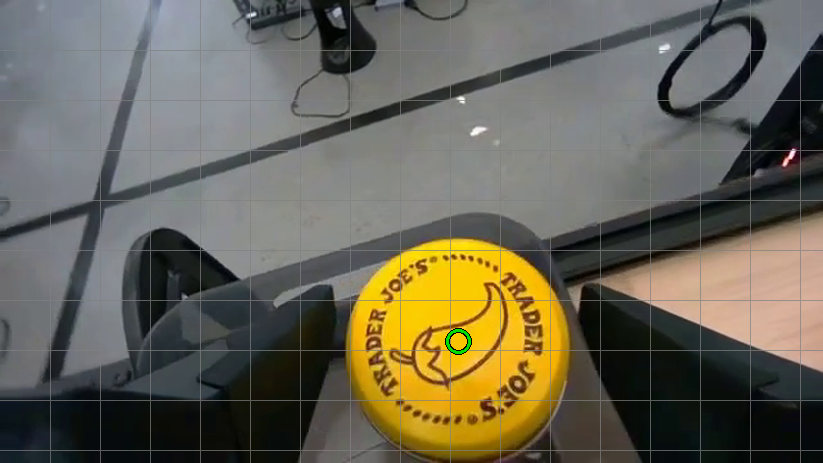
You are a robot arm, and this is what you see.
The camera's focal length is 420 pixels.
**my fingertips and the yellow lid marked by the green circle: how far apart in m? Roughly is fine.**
0.03

